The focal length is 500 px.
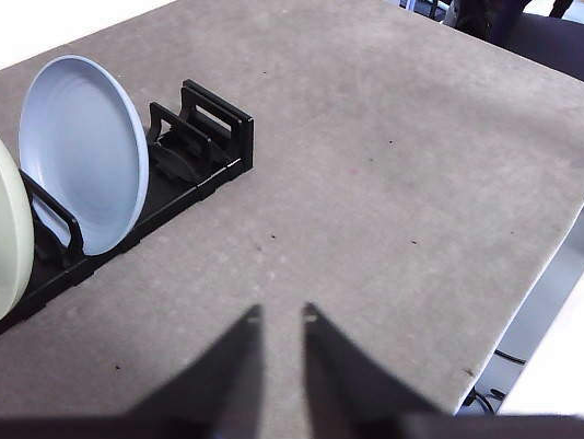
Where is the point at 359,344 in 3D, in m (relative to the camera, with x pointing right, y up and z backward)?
(0.066, -0.122, -0.486)

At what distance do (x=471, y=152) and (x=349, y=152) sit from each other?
0.569 ft

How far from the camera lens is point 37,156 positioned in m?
0.54

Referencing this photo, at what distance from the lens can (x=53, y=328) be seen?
18.62 inches

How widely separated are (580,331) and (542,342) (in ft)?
0.15

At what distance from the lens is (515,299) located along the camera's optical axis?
53.6 cm

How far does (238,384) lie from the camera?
0.306 ft

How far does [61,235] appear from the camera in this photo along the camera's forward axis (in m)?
0.52

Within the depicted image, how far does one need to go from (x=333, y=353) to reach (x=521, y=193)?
24.56 inches

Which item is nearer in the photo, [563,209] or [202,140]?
[202,140]

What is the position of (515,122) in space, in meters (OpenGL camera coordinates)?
(0.336, 0.147, -0.757)

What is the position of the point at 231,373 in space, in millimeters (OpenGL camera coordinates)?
(-11, -28, -91)

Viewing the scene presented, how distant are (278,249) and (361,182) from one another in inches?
6.19

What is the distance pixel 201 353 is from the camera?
46.6 cm

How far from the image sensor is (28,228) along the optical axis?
1.307ft

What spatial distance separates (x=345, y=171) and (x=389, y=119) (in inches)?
5.54

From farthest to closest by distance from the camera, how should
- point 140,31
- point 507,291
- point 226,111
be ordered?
point 140,31, point 226,111, point 507,291

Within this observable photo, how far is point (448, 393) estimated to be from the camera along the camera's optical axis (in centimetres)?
46.0

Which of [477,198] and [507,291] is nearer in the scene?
[507,291]

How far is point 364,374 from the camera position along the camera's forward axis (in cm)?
9.2

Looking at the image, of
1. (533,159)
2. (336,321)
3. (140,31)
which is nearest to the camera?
(336,321)

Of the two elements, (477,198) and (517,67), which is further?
(517,67)

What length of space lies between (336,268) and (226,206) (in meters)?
0.15
